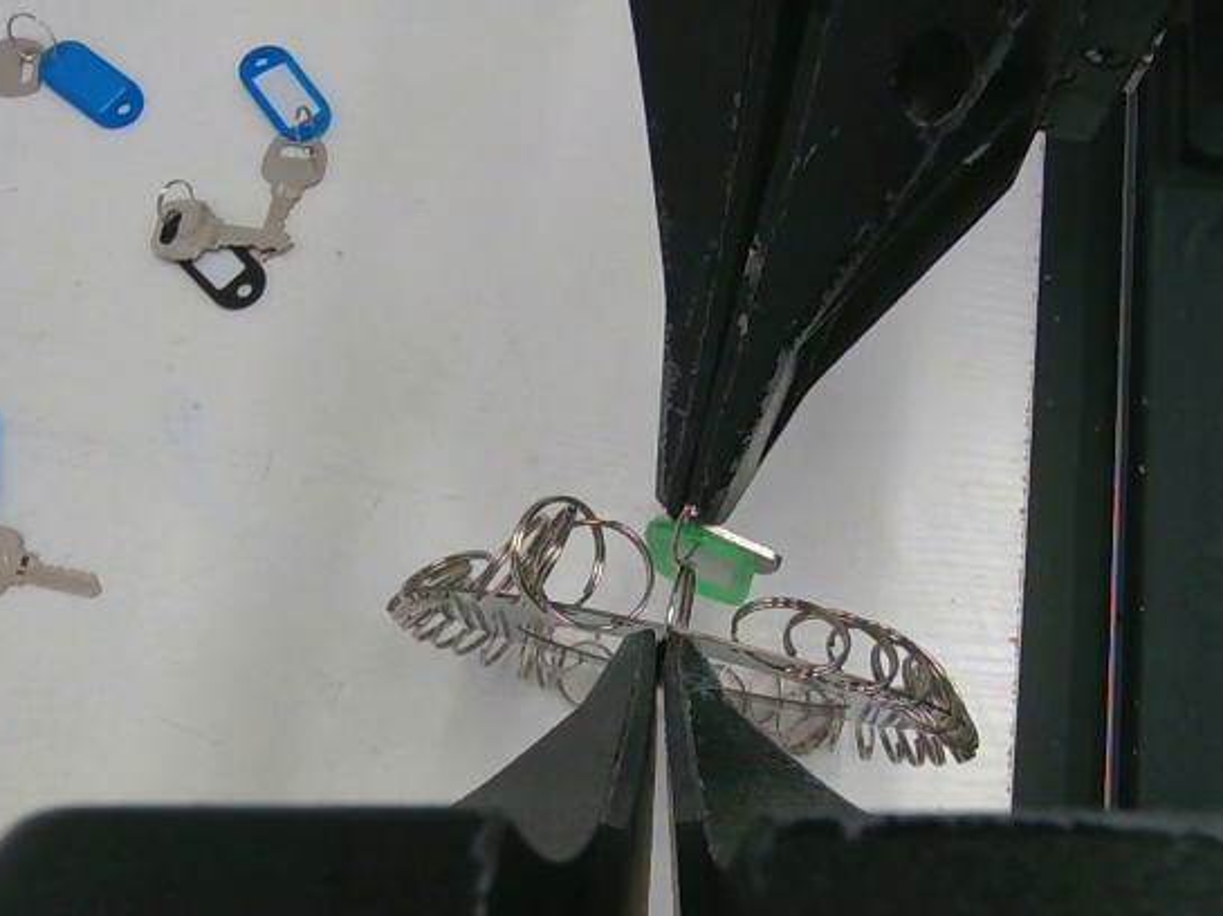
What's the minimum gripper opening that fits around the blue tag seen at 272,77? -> approximately 0.022 m
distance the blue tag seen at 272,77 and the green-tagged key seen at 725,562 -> approximately 0.317 m
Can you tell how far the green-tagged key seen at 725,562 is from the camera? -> approximately 0.149 m
